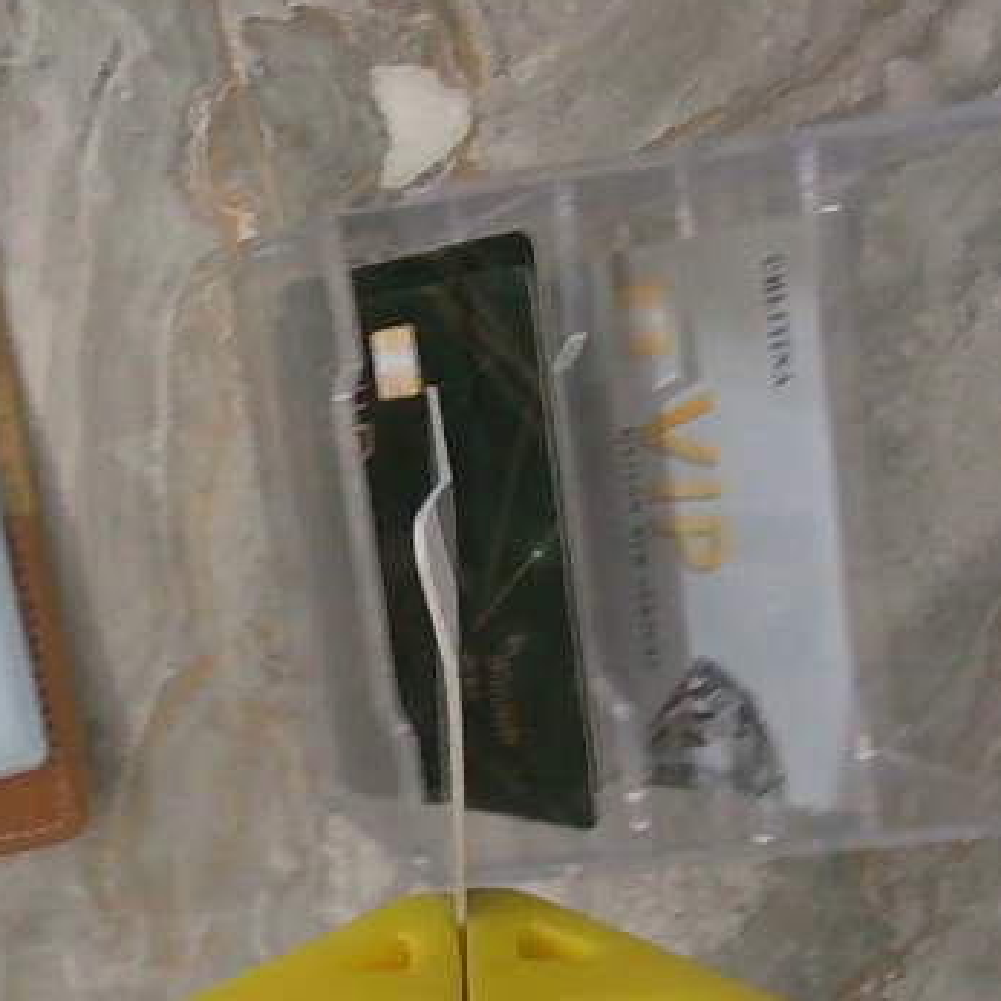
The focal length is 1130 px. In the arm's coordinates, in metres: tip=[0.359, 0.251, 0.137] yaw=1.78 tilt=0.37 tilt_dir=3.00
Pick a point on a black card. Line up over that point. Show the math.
Black card: pixel (474, 546)
Going straight down, the gripper lands at: (385, 698)
Error right in the picture ≈ 0.014 m
Error up in the picture ≈ 0.023 m
Picture right, in the arm's axes = (cos(yaw), sin(yaw)) = (cos(1.78), sin(1.78)) = (-0.208, 0.978)
Picture up, in the arm's axes = (-sin(yaw), cos(yaw)) = (-0.978, -0.208)
Move = error right × picture right + error up × picture up = 0.014 × (-0.208, 0.978) + 0.023 × (-0.978, -0.208) = (-0.025, 0.009) m
Goal = tip + move = (0.359, 0.251) + (-0.025, 0.009) = (0.334, 0.260) m
Distance to move = √((-0.025)² + 0.009²) = 0.027 m
Already lined up (within 0.02 m)? 0.027 ≥ 0.02, so no
